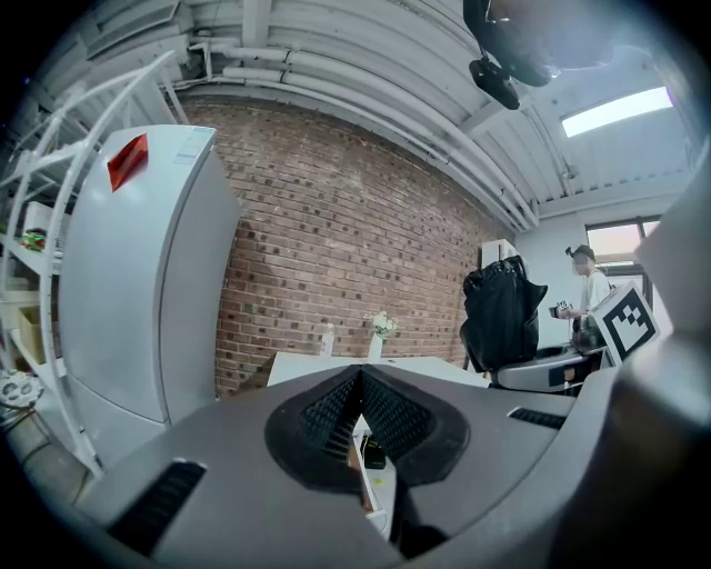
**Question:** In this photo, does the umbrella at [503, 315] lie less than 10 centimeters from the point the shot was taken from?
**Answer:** nope

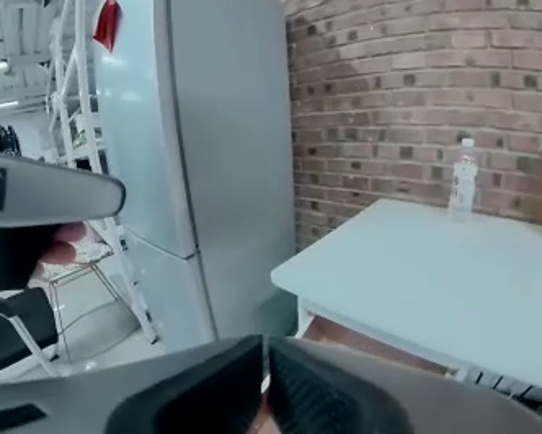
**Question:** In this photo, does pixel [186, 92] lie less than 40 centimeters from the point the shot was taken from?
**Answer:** nope

